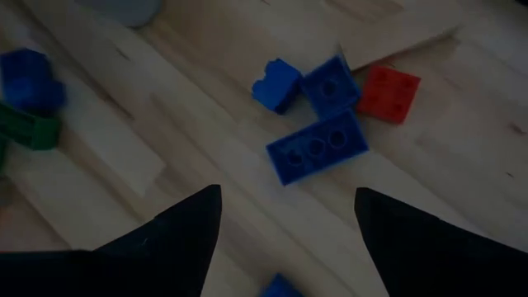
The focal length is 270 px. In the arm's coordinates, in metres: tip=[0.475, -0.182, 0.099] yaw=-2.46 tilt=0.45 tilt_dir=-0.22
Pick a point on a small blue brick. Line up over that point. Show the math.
Small blue brick: pixel (328, 141)
Where the gripper would land: (313, 175)
Error right in the picture ≈ 0.010 m
Error up in the picture ≈ 0.023 m
Picture right, in the arm's axes = (cos(yaw), sin(yaw)) = (cos(-2.46), sin(-2.46)) = (-0.777, -0.630)
Picture up, in the arm's axes = (-sin(yaw), cos(yaw)) = (0.630, -0.777)
Move = error right × picture right + error up × picture up = 0.010 × (-0.777, -0.630) + 0.023 × (0.630, -0.777) = (0.007, -0.024) m
Target = tip + move = (0.475, -0.182) + (0.007, -0.024) = (0.482, -0.206) m
Distance to move = √(0.007² + (-0.024)²) = 0.025 m
Lined up before moving (within 0.02 m)? 0.025 ≥ 0.02, so no
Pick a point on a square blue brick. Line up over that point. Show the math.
Square blue brick: pixel (331, 89)
Where the gripper would land: (313, 175)
Error right in the picture ≈ 0.011 m
Error up in the picture ≈ 0.058 m
Picture right, in the arm's axes = (cos(yaw), sin(yaw)) = (cos(-2.46), sin(-2.46)) = (-0.777, -0.630)
Picture up, in the arm's axes = (-sin(yaw), cos(yaw)) = (0.630, -0.777)
Move = error right × picture right + error up × picture up = 0.011 × (-0.777, -0.630) + 0.058 × (0.630, -0.777) = (0.028, -0.052) m
Target = tip + move = (0.475, -0.182) + (0.028, -0.052) = (0.503, -0.234) m
Distance to move = √(0.028² + (-0.052)²) = 0.059 m
Lined up before moving (within 0.02 m)? 0.059 ≥ 0.02, so no
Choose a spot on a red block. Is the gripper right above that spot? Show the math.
Red block: pixel (391, 86)
Where the gripper would land: (313, 175)
Error right in the picture ≈ 0.049 m
Error up in the picture ≈ 0.059 m
Picture right, in the arm's axes = (cos(yaw), sin(yaw)) = (cos(-2.46), sin(-2.46)) = (-0.777, -0.630)
Picture up, in the arm's axes = (-sin(yaw), cos(yaw)) = (0.630, -0.777)
Move = error right × picture right + error up × picture up = 0.049 × (-0.777, -0.630) + 0.059 × (0.630, -0.777) = (-0.001, -0.077) m
Target = tip + move = (0.475, -0.182) + (-0.001, -0.077) = (0.474, -0.259) m
Distance to move = √((-0.001)² + (-0.077)²) = 0.077 m
Lined up (within 0.02 m)? 0.077 ≥ 0.02, so no
